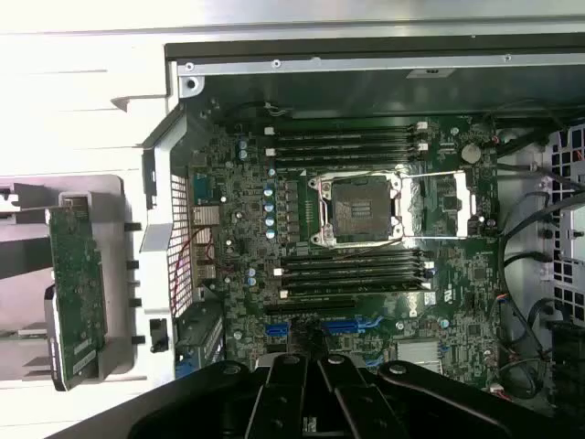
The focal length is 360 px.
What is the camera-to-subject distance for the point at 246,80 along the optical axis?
22.3 cm

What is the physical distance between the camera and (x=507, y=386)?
0.372 meters

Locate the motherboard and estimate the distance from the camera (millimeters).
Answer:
(457, 274), 367 millimeters

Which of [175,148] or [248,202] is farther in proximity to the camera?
[248,202]

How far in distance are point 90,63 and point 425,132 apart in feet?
1.132

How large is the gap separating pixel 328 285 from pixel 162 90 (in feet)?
0.773

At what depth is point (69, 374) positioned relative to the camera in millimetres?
301

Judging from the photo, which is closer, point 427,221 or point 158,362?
point 158,362

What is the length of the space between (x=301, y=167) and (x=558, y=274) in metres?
0.290

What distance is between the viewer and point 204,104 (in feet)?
0.867

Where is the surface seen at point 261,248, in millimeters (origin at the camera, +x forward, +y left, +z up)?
(359, 30, -24)

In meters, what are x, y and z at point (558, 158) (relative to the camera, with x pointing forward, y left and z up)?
(0.363, -0.273, 0.066)

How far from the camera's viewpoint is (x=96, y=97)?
0.368m

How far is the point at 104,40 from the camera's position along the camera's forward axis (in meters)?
0.366

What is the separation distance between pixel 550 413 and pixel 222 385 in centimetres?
42.3

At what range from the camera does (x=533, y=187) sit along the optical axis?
37.9 cm

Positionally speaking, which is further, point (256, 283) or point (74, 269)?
point (256, 283)

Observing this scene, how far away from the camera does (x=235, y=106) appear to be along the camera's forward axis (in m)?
0.297
